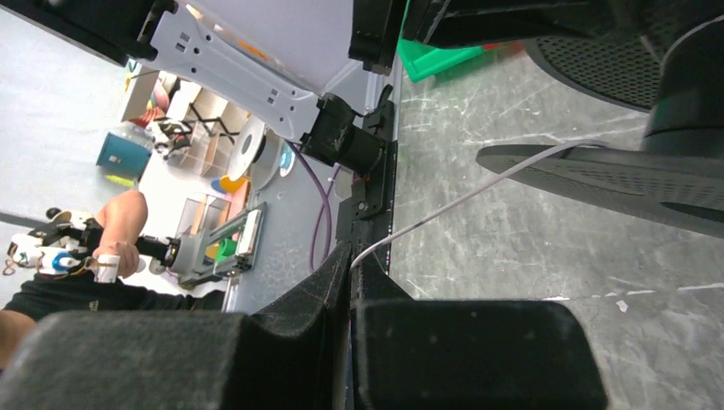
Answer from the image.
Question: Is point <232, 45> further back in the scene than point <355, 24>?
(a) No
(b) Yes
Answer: b

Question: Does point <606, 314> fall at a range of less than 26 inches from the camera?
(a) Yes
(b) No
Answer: a

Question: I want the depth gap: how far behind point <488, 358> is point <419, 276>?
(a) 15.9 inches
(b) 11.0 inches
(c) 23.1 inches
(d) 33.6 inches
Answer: a

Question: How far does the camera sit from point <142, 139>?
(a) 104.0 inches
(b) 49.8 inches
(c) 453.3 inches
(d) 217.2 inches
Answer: a

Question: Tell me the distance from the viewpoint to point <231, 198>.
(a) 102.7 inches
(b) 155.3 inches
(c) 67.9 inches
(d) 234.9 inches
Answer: a

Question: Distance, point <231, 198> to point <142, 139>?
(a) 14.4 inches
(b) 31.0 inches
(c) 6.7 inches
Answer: b

